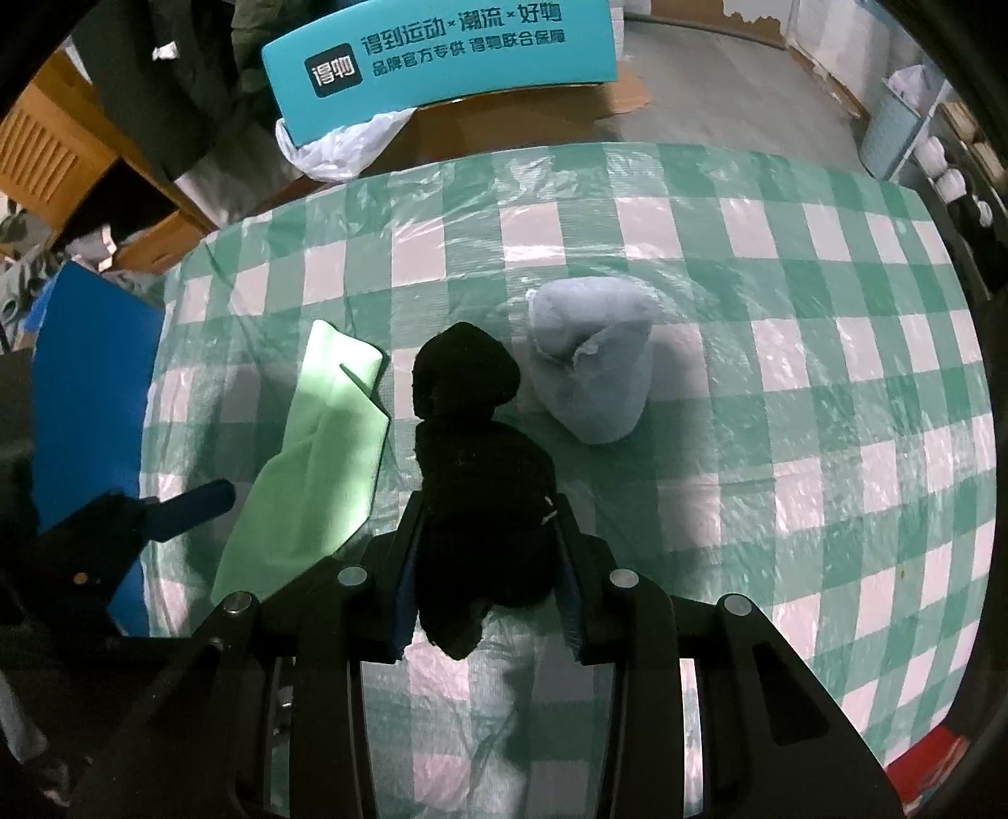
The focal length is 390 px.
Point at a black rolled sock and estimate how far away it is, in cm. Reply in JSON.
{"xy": [473, 454], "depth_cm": 10.1}
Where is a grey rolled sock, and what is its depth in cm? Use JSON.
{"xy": [593, 360], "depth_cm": 12.7}
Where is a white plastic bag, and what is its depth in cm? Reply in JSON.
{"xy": [341, 145], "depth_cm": 31.3}
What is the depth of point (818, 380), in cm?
14.1
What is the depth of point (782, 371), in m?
0.147
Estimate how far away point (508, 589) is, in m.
0.090
